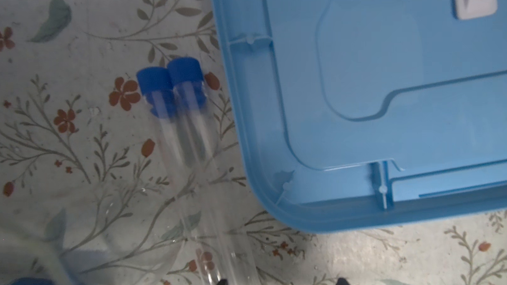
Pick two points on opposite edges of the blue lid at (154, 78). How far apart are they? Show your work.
Actual span ≈ 1.5 cm
Endpoints: (138, 82), (169, 76)
Span in the image = sqrt((169 - 138)^2 + (82 - 76)^2) = 32 px
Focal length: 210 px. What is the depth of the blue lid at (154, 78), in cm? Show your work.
Distance = focal length * actual span / span in the image = 210 * 1.5 / 32 = 9.8 cm
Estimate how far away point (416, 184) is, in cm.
11.0
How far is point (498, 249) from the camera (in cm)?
12.0
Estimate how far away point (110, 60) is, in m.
0.112
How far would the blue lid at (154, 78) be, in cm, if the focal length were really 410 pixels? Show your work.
Distance = focal length * actual span / span in the image = 410 * 1.5 / 32 = 19.2 cm
